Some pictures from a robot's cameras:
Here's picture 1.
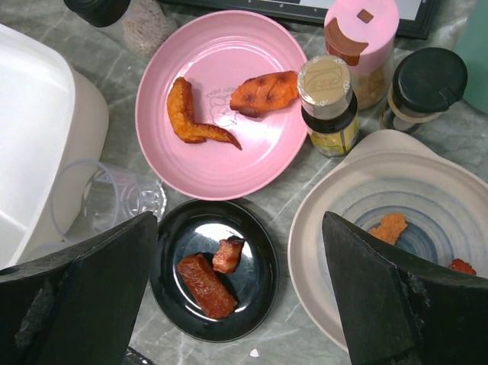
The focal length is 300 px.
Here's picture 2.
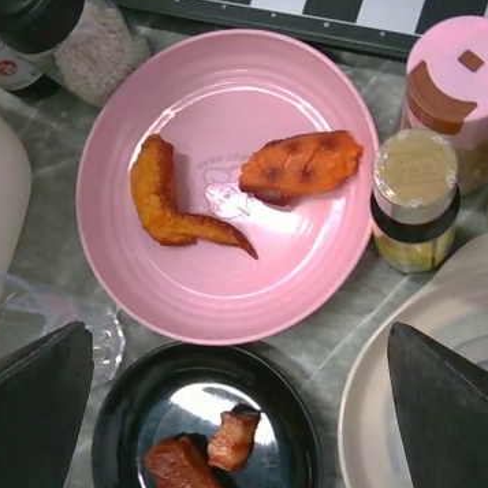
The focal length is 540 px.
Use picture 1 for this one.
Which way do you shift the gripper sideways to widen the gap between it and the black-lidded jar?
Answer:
left
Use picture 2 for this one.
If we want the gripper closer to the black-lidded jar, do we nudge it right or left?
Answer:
left
